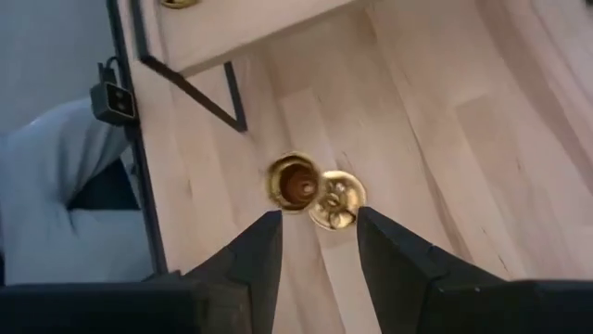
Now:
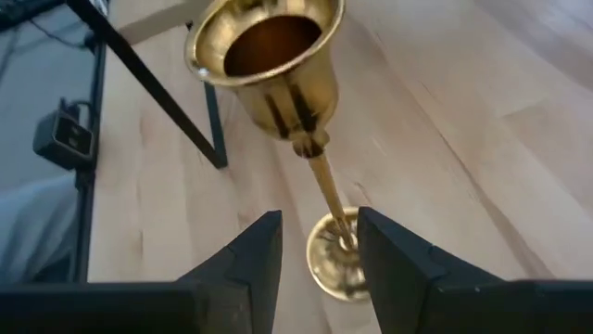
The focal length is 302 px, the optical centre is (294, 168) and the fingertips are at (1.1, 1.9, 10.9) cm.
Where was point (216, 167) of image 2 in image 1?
[238, 131]
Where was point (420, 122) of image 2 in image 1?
[393, 103]
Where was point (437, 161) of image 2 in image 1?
[401, 140]
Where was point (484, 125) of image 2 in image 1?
[440, 112]
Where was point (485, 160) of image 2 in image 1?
[434, 143]
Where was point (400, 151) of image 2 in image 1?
[377, 128]
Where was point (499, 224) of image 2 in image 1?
[434, 196]
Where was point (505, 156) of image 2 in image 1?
[449, 140]
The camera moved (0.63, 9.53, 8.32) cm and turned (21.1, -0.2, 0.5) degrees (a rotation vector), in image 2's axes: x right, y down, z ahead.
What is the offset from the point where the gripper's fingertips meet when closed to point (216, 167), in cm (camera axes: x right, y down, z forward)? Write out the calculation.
Match in image 1: (238, 131)
Lens distortion: small
Corrected for the turn = (238, 131) rotated by (-21.1, 0.2, -0.5) degrees = (238, 244)
Shift in y = 244 - 167 = 77 px
Pixels from centre = 244 - 168 = 76 px
Depth = (focal length * move down - pixels from centre * move ahead) / shift = (302 * 9.53 - 76 * 8.32) / 77 = (2878.06 - 632.32) / 77 = 2245.74 / 77 = 29.2 cm
Right of the camera = (x - centre x) * depth / focal length = (216 - 294) * 29.2 / 302 = -7.5 cm
Down from the camera = (y - centre y) * depth / focal length = (167 - 168) * 29.2 / 302 = -0.1 cm
Offset = (right, down, depth) - fingertips = (-7.5, -0.1, 29.2) - (1.1, 1.9, 10.9) = (-8.6, -2.0, 18.3) cm
Between the fingers? no
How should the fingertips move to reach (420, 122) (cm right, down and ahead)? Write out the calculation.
Match in image 1: (393, 103)
Lens distortion: small
Corrected for the turn = (393, 103) rotated by (-21.1, 0.2, -0.5) degrees = (393, 215)
Shift in y = 215 - 122 = 93 px
Pixels from centre = 215 - 168 = 47 px
Depth = (focal length * move down - pixels from centre * move ahead) / shift = (302 * 9.53 - 47 * 8.32) / 93 = (2878.06 - 391.04) / 93 = 2487.02 / 93 = 26.7 cm
Right of the camera = (x - centre x) * depth / focal length = (420 - 294) * 26.7 / 302 = 11.1 cm
Down from the camera = (y - centre y) * depth / focal length = (122 - 168) * 26.7 / 302 = -4.1 cm
Offset = (right, down, depth) - fingertips = (11.1, -4.1, 26.7) - (1.1, 1.9, 10.9) = (10.0, -6.0, 15.8) cm
Between the fingers? no
